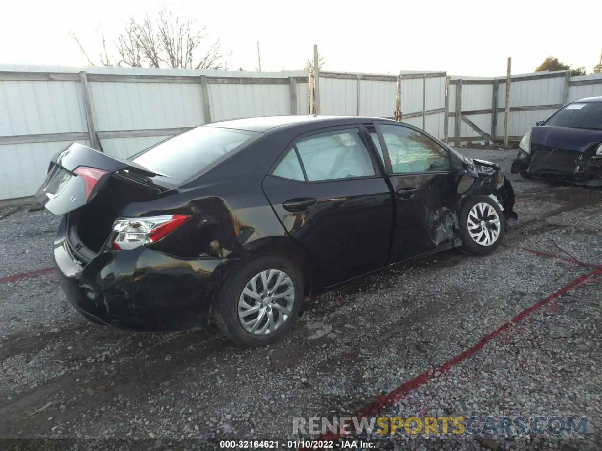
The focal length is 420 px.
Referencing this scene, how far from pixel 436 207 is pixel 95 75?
7154 mm

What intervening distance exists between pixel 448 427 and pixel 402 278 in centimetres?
196

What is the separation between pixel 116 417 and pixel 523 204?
6.51 meters

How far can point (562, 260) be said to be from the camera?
4.36 metres

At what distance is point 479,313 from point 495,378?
0.87 meters

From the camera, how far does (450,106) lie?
47.4 feet

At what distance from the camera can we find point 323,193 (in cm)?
309

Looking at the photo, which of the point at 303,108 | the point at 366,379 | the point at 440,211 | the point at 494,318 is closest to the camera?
the point at 366,379

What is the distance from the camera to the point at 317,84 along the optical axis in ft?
31.3

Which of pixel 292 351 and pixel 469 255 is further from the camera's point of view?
pixel 469 255

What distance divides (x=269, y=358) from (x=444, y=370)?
1148 mm

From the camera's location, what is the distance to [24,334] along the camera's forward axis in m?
3.21

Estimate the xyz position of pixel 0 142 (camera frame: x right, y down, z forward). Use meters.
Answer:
(-5.35, -1.49, 7.43)

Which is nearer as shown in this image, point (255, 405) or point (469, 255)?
point (255, 405)

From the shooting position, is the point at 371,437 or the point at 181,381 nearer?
the point at 371,437

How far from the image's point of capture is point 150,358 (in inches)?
113

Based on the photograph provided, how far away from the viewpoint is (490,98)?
50.5ft

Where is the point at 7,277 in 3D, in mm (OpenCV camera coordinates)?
(-3056, 537, 4348)

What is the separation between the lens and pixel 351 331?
317 cm

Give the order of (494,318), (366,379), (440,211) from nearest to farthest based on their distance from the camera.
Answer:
(366,379), (494,318), (440,211)

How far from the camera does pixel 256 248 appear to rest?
2773mm

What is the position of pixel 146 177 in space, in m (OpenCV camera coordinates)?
(-0.94, -0.29, 2.53)

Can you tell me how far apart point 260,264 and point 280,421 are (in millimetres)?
981
